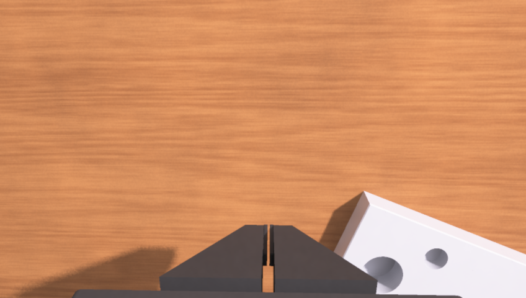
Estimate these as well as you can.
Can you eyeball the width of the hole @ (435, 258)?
around 11 mm
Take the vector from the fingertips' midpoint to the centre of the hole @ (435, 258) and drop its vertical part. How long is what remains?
around 87 mm
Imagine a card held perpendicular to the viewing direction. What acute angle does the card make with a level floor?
around 16 degrees
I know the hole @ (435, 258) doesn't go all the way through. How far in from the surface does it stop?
around 9 mm
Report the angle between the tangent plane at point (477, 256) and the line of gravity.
around 90 degrees
